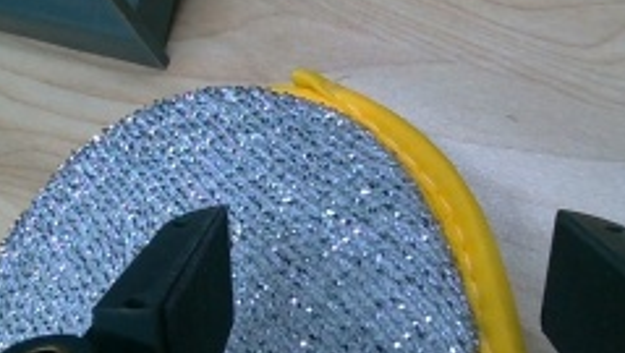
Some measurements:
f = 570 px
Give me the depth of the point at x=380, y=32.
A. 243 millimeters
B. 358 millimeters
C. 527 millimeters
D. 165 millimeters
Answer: D.
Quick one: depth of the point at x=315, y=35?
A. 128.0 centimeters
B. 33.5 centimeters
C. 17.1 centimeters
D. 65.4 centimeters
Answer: C.
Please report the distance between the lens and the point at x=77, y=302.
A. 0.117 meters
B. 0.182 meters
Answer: A.
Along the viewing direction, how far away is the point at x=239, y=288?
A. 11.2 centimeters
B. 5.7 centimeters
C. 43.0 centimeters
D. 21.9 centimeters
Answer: A.
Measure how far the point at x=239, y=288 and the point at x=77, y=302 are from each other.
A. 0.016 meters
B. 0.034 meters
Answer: B.
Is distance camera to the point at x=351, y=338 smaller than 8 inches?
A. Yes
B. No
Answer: A.
